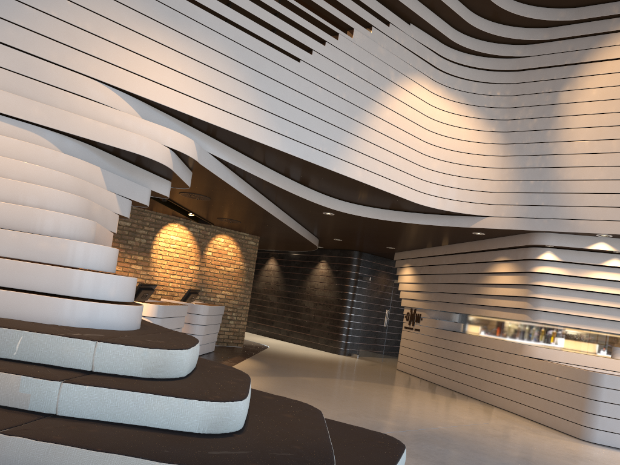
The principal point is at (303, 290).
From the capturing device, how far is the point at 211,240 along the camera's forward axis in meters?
11.3

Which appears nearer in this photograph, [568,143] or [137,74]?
[137,74]

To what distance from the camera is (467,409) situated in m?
8.02

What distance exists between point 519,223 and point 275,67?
4086mm

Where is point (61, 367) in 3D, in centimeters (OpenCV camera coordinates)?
(-128, 41, 282)

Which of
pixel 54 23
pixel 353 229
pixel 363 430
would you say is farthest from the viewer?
pixel 353 229

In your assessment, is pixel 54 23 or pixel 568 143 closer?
pixel 54 23

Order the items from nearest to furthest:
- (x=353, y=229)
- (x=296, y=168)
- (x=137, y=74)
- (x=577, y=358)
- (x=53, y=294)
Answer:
(x=53, y=294), (x=137, y=74), (x=296, y=168), (x=577, y=358), (x=353, y=229)

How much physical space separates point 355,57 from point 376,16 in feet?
2.59

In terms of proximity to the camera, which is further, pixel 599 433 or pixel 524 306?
pixel 524 306

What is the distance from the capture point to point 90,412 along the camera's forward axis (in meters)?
2.53

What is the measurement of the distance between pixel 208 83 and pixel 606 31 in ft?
18.0

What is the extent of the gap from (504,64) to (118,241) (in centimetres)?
714

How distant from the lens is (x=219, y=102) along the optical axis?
213 inches

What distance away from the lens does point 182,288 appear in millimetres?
10917

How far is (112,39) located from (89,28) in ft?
0.66

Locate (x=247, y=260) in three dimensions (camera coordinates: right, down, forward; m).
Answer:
(-1.26, -0.66, 11.94)

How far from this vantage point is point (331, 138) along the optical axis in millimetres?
6467

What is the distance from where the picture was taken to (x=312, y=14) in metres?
6.12

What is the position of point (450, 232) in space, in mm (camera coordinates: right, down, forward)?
(2405, -940, 8735)

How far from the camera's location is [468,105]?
7930mm

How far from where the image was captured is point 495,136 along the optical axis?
7870mm

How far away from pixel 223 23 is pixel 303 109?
4.14 ft
